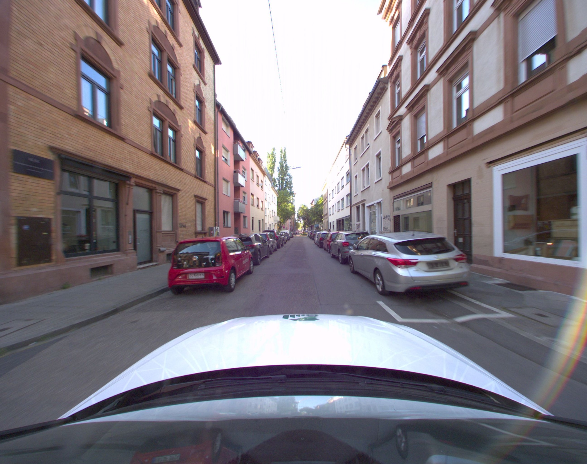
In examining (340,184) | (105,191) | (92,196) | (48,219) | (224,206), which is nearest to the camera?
(48,219)

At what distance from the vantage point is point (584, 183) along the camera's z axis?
4335 millimetres

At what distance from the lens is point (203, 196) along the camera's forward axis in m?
14.5

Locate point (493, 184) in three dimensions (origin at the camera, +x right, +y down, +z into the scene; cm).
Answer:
(567, -132, 635)

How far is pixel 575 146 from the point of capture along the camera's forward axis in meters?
4.47

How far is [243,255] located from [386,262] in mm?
4353

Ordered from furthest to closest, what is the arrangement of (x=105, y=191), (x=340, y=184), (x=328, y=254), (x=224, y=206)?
(x=340, y=184) > (x=224, y=206) > (x=328, y=254) > (x=105, y=191)

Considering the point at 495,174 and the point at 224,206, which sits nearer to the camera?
the point at 495,174

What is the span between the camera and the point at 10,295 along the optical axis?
467cm

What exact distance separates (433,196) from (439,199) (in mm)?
464

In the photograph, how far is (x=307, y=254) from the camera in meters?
14.3

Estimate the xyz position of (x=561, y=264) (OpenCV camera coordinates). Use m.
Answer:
(5.68, 0.72, 4.72)

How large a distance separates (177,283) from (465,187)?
32.0ft

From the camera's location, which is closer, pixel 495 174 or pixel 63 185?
pixel 63 185

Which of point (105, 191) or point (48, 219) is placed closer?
point (48, 219)

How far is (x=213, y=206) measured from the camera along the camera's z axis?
16314mm

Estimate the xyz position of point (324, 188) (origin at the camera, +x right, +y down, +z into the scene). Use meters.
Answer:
(6.29, -9.62, 50.70)

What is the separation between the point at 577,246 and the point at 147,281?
10.4 m

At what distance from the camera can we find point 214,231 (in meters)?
15.3

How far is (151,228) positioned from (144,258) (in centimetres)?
130

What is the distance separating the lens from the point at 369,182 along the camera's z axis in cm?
1870

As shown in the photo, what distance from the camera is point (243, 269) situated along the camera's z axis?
7100mm

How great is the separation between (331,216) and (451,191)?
3208 cm
